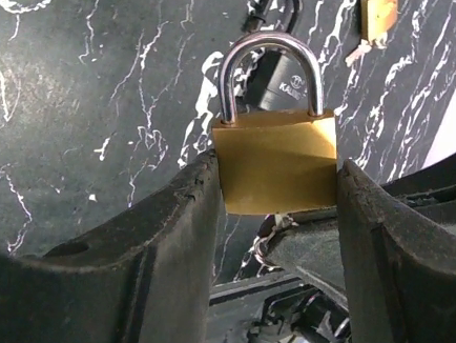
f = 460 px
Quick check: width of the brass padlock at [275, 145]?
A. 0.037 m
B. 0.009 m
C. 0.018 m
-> A. 0.037 m
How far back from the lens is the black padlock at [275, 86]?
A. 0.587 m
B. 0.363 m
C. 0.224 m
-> B. 0.363 m
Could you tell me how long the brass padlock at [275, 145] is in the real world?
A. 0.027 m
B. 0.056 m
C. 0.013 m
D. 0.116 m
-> B. 0.056 m
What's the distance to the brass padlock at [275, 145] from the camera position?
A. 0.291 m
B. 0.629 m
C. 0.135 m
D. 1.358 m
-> C. 0.135 m
